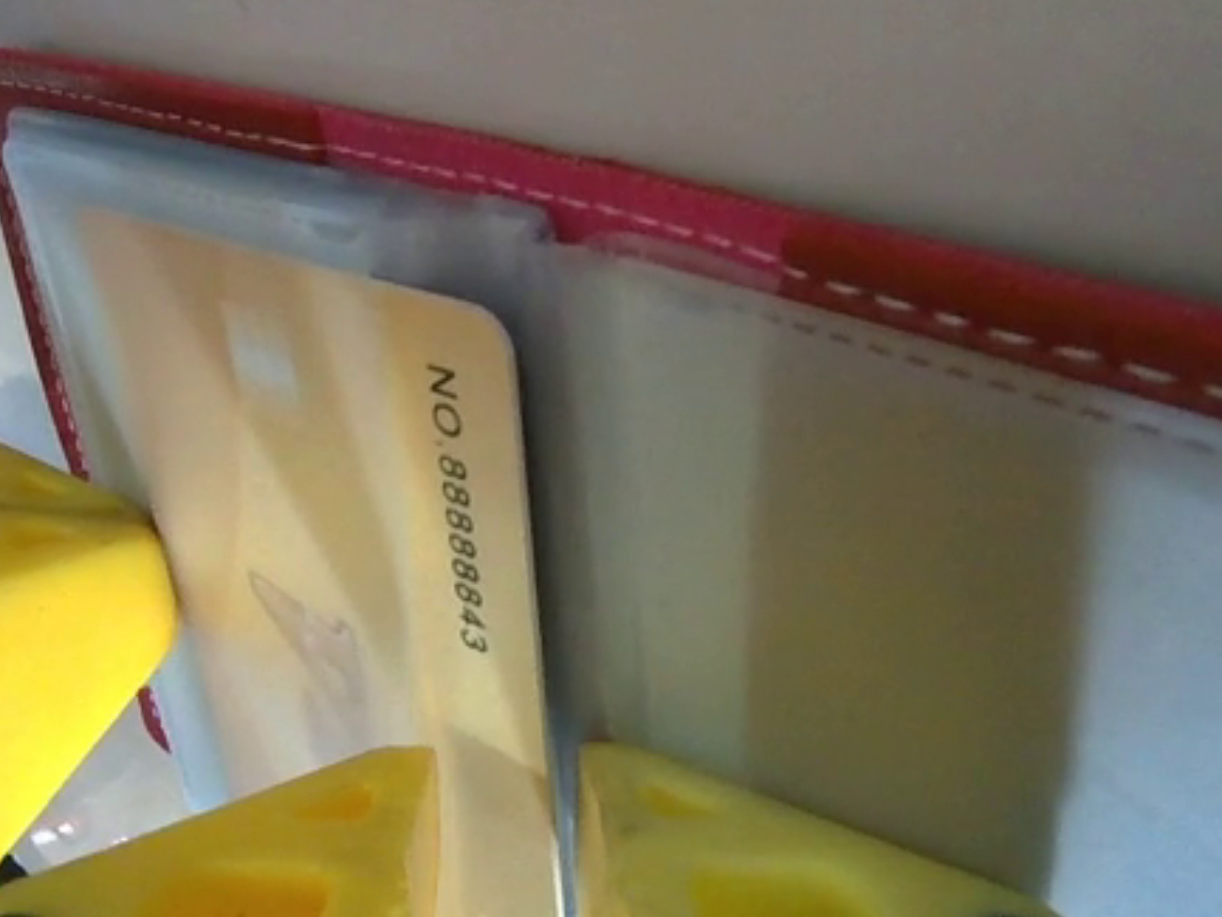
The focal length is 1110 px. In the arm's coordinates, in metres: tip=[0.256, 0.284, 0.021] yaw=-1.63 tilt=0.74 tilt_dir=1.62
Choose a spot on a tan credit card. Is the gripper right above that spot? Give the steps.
Tan credit card: pixel (331, 545)
Where the gripper would land: (510, 800)
Offset right in the image ≈ -0.021 m
Offset up in the image ≈ 0.016 m
Image right, in the arm's axes = (cos(yaw), sin(yaw)) = (cos(-1.63), sin(-1.63)) = (-0.059, -0.998)
Image up, in the arm's axes = (-sin(yaw), cos(yaw)) = (0.998, -0.059)
Move = offset right × image right + offset up × image up = -0.021 × (-0.059, -0.998) + 0.016 × (0.998, -0.059) = (0.017, 0.020) m
Goal = tip + move = (0.256, 0.284) + (0.017, 0.020) = (0.273, 0.304) m
Distance to move = √(0.017² + 0.020²) = 0.026 m
Lined up (within 0.02 m)? 0.026 ≥ 0.02, so no
